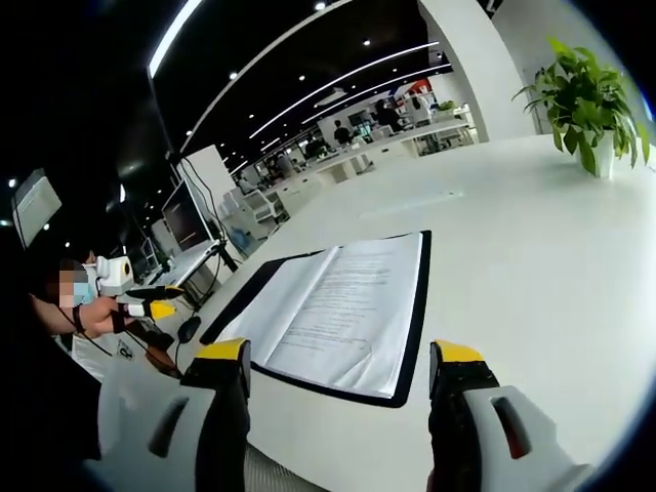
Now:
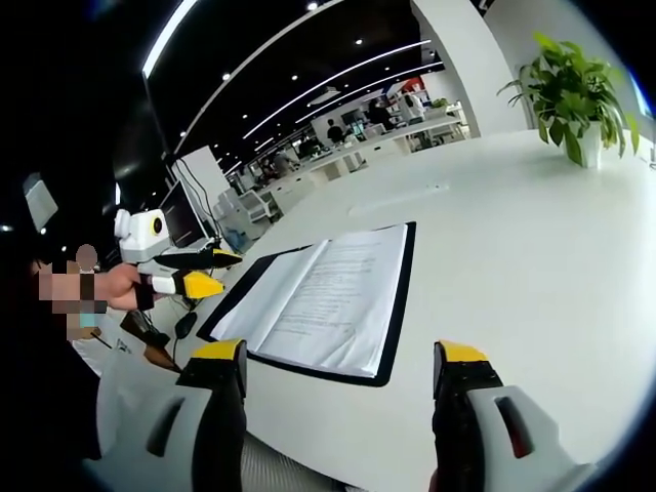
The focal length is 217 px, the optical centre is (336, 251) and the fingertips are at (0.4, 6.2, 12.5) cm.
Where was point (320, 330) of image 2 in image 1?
[333, 346]
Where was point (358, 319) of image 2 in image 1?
[374, 335]
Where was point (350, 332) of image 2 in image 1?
[365, 350]
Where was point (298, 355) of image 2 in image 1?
[310, 371]
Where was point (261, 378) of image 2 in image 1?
[269, 393]
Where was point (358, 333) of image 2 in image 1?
[374, 351]
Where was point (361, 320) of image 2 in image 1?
[377, 337]
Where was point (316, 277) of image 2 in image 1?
[327, 287]
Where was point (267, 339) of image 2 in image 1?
[275, 353]
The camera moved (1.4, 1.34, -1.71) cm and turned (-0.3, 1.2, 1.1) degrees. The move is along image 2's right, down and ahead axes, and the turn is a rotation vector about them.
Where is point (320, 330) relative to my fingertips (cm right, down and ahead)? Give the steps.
Match in image 1: (333, 346)
Lens distortion: too large to triangulate
Estimated depth: about 26.7 cm
Right of the camera: about -2.1 cm
Down from the camera: about 10.3 cm
Offset = (right, down, depth) - fingertips = (-2.1, 10.3, 26.7) - (0.4, 6.2, 12.5) = (-2.5, 4.1, 14.2) cm
Would the fingertips close on that exact spot? no
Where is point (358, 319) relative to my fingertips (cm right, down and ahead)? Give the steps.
Match in image 1: (374, 335)
Lens distortion: too large to triangulate
Estimated depth: about 25.6 cm
Right of the camera: about 2.6 cm
Down from the camera: about 8.3 cm
Offset = (right, down, depth) - fingertips = (2.6, 8.3, 25.6) - (0.4, 6.2, 12.5) = (2.2, 2.1, 13.1) cm
Would the fingertips close on that exact spot? no
